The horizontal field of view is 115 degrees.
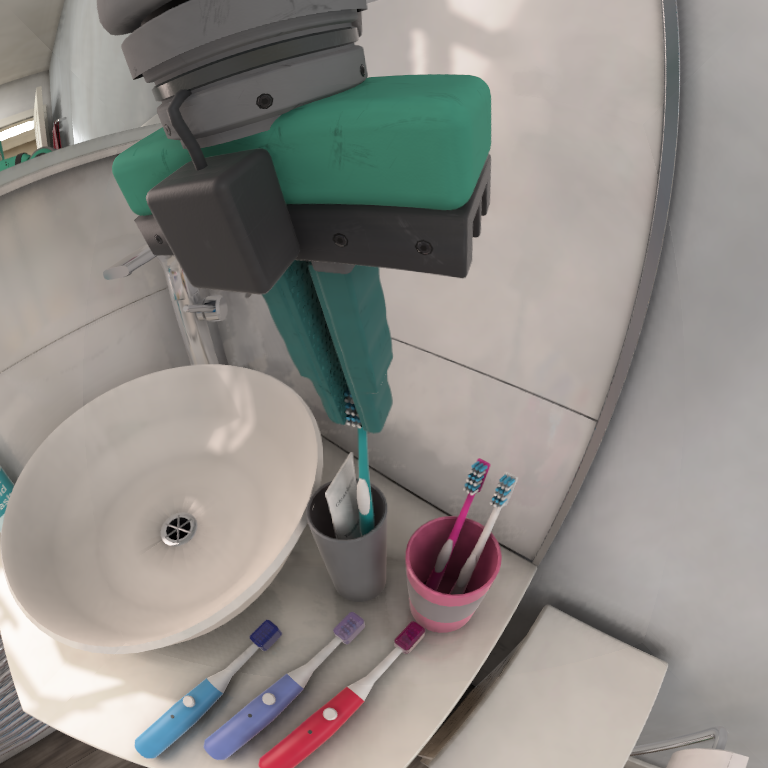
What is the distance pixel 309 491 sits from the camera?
325 mm

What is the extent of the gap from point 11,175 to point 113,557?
47.1cm

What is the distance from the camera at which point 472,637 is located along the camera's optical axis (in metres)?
0.318

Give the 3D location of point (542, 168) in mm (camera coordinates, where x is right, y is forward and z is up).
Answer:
(101, 203, 137)

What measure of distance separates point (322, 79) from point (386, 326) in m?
0.116

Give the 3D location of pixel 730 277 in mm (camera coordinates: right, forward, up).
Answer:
(209, 157, 64)

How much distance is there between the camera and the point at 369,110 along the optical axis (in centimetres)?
6.8

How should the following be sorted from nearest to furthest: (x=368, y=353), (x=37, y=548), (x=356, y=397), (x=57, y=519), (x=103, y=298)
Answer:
(x=368, y=353)
(x=356, y=397)
(x=37, y=548)
(x=57, y=519)
(x=103, y=298)

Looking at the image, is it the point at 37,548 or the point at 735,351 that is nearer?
the point at 735,351

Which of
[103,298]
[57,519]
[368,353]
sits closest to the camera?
[368,353]

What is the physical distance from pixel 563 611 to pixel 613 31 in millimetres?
580

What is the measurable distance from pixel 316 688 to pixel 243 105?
0.411 metres

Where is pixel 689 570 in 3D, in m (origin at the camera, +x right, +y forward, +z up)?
(0.290, 0.251, -0.177)

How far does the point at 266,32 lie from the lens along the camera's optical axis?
0.056 metres

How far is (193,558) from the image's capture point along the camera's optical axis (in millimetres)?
378

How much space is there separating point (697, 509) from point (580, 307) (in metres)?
0.200

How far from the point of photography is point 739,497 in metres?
0.198

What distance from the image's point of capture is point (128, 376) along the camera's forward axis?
1.838ft

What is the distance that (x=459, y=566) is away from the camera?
356 millimetres

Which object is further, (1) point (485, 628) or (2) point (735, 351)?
(1) point (485, 628)

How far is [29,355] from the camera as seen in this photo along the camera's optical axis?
406 millimetres

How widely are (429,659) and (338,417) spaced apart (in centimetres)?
26.8

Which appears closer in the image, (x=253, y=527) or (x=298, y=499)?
(x=298, y=499)
